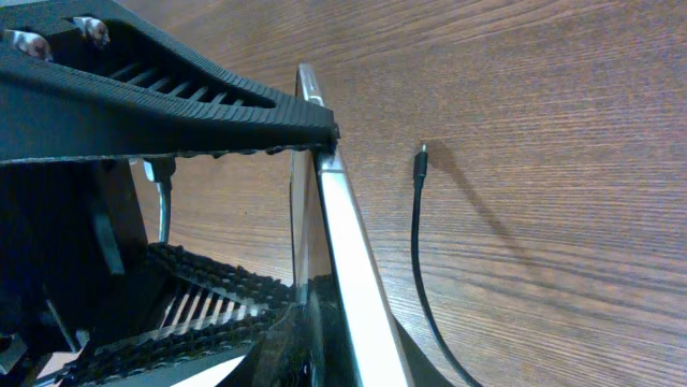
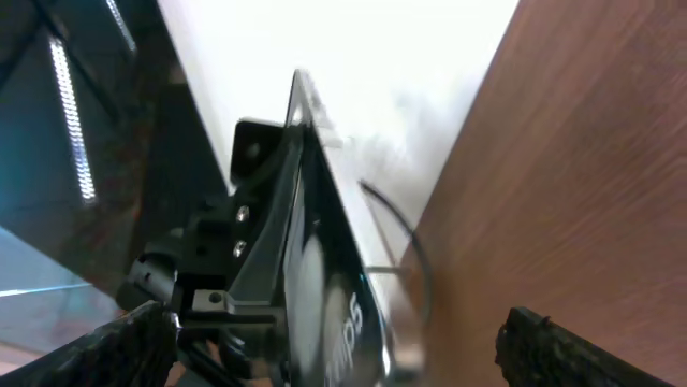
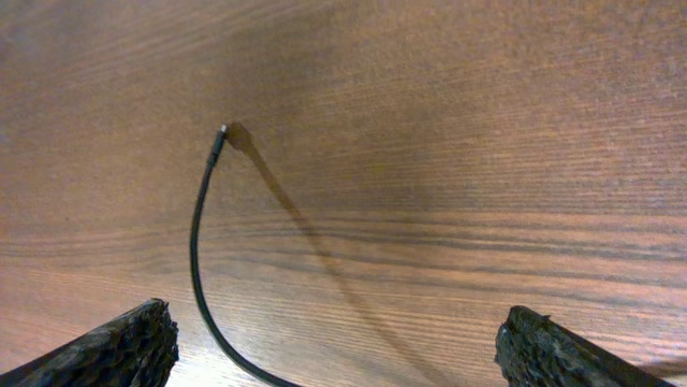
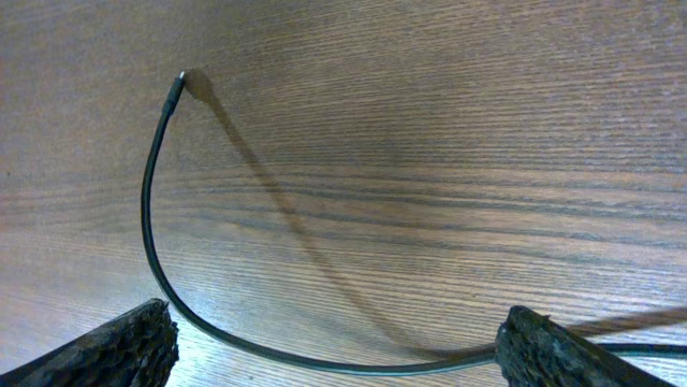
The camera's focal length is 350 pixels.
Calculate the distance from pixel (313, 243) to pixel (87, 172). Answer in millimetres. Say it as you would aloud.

one hundred ninety-five millimetres

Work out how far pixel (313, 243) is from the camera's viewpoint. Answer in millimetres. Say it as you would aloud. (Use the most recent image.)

one hundred eighty-seven millimetres

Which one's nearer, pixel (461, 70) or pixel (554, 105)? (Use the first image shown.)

pixel (554, 105)

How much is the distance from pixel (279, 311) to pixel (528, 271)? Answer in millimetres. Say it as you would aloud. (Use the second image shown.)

three hundred sixty millimetres

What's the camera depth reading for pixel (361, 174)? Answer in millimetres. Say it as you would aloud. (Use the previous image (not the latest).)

one hundred ninety-seven millimetres

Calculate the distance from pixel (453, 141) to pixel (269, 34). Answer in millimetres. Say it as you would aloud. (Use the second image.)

three hundred thirty-four millimetres

